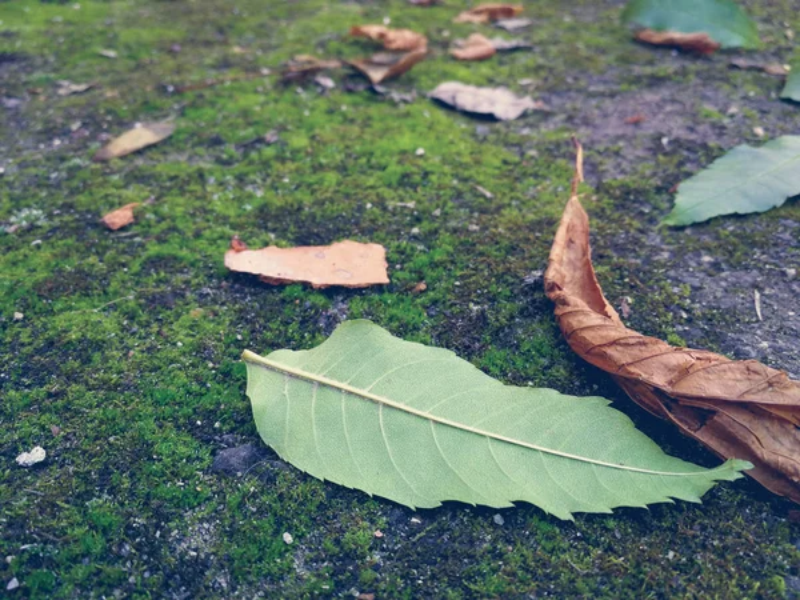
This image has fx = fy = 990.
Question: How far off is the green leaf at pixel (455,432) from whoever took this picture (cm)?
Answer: Approx. 19.2 cm

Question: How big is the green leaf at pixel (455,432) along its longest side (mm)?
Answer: Approx. 97 mm

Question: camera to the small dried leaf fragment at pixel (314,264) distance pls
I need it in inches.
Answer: Approx. 9.2 in

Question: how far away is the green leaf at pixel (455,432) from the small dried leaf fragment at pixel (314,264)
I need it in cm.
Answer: Approx. 6.2 cm

